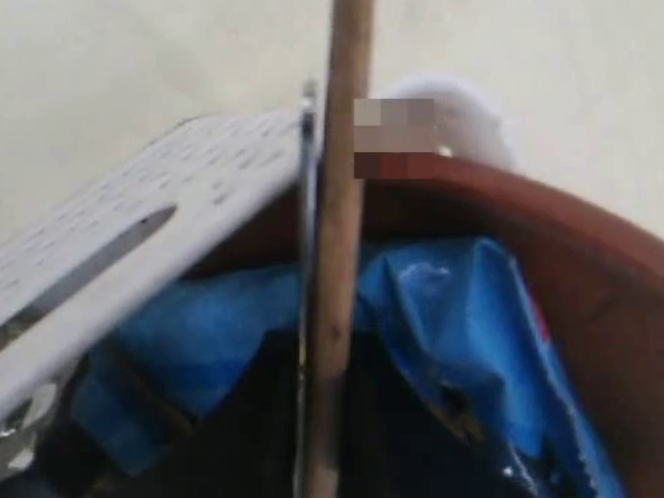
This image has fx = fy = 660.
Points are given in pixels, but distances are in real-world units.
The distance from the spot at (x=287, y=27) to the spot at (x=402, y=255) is 8.1 centimetres.
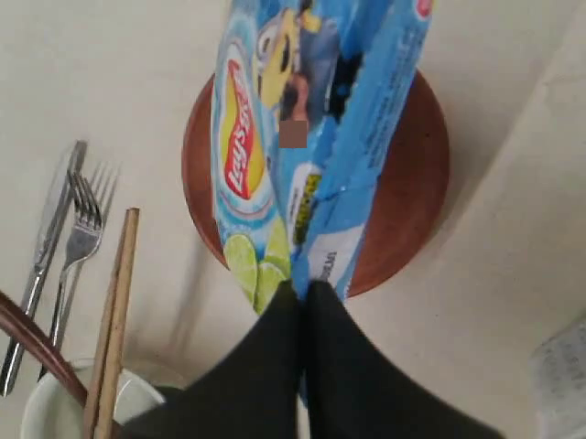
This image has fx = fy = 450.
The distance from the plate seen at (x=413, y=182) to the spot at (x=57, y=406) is 25.7 centimetres.
